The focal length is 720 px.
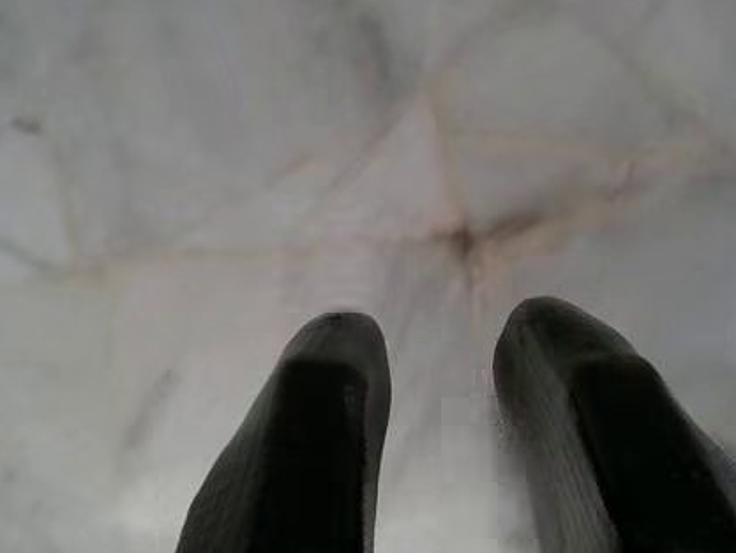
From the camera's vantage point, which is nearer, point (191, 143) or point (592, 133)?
point (592, 133)

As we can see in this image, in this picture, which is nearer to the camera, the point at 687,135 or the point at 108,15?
the point at 687,135

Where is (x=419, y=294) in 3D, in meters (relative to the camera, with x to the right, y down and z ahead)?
(0.049, 0.018, 0.685)

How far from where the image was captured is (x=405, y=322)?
0.686m

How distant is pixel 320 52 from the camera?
2.394 ft

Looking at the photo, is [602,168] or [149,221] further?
[149,221]

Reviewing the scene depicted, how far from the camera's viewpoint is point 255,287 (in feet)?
2.347

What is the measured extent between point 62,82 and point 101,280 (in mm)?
238

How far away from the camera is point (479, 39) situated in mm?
691

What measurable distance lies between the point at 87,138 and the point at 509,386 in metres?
0.796

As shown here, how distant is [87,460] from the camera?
0.748 m

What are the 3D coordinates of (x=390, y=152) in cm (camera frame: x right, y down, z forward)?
(2.3, -11.9, 69.8)

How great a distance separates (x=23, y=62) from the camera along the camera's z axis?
2.724ft

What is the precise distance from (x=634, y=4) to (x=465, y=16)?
0.159 meters

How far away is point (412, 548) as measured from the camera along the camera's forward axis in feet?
2.212

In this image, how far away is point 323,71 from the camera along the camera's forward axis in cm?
72.4

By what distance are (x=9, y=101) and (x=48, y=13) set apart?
11.0 cm
